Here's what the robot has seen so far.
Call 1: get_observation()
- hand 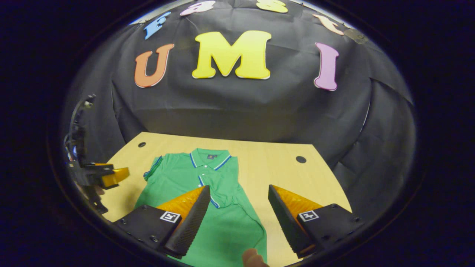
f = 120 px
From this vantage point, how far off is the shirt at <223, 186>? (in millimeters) 352 millimetres
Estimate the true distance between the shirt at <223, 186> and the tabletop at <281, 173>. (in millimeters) 233 millimetres
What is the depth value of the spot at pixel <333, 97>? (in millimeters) 438 millimetres
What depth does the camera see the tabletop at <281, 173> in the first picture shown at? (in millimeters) 421 millimetres
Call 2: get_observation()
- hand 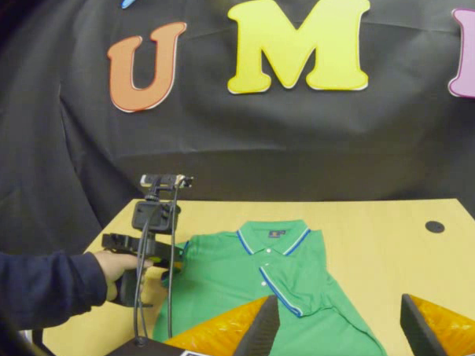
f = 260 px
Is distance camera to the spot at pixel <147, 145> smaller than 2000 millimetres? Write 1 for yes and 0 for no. 1
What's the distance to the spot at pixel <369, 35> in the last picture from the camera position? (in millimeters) 457 millimetres
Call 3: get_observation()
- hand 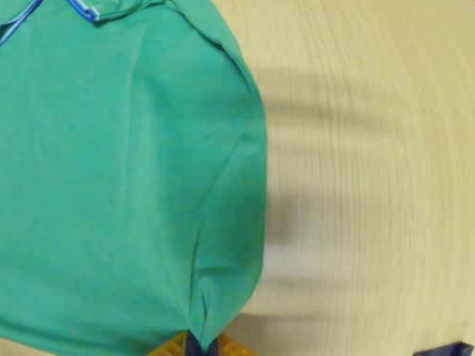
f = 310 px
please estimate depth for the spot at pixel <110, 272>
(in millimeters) 164 millimetres
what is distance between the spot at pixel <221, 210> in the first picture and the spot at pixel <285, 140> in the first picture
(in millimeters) 516 millimetres
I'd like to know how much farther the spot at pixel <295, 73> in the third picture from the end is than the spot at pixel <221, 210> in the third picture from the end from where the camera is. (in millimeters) 141 millimetres
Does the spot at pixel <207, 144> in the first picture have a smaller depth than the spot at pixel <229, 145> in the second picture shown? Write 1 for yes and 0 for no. 1
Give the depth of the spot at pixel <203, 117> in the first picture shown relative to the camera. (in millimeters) 566 millimetres
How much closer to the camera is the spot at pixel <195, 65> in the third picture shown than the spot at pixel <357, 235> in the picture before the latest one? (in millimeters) 332 millimetres
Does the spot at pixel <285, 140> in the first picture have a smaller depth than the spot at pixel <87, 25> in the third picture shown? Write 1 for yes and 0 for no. 0
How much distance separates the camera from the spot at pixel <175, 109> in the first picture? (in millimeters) 539 millimetres
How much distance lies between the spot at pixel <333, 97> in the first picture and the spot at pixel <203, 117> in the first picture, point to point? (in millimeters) 706 millimetres
